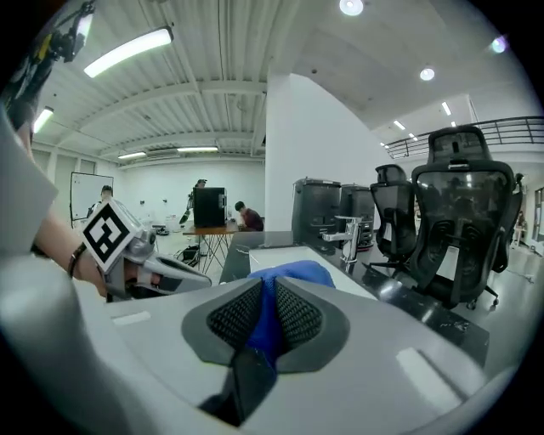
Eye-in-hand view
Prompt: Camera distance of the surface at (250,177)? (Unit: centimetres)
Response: Roughly 427.6 centimetres.

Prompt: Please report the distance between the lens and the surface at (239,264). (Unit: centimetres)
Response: Roughly 41.8 centimetres.

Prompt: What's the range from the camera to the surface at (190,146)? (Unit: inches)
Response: Roughly 117.0 inches.

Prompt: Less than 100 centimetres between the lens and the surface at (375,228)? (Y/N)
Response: N.

